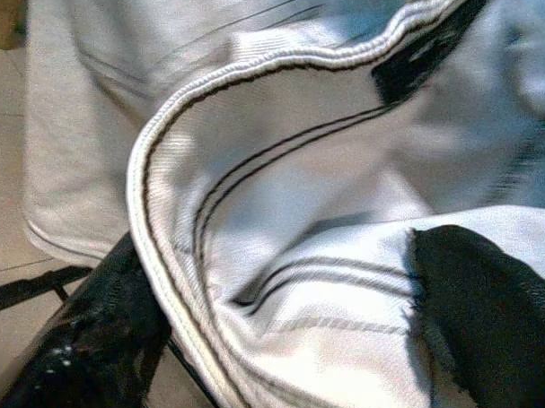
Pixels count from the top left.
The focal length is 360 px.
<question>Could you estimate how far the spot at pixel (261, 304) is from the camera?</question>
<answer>3.5 inches</answer>
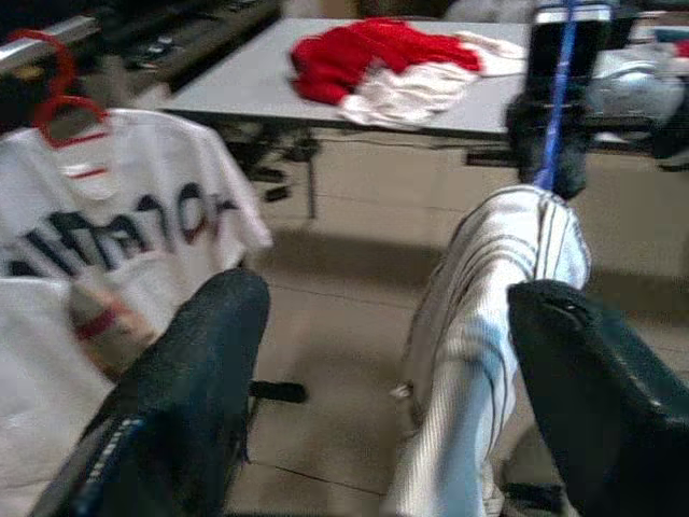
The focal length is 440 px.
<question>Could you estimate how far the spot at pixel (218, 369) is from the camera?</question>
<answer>2.7 inches</answer>
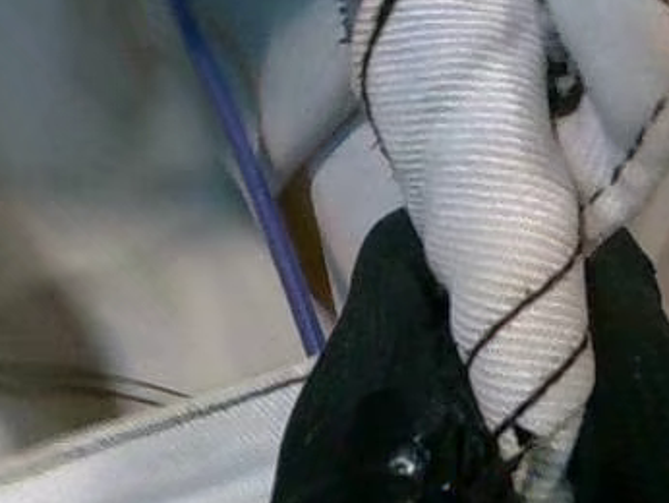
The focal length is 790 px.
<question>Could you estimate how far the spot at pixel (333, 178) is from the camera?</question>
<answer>4.8 inches</answer>
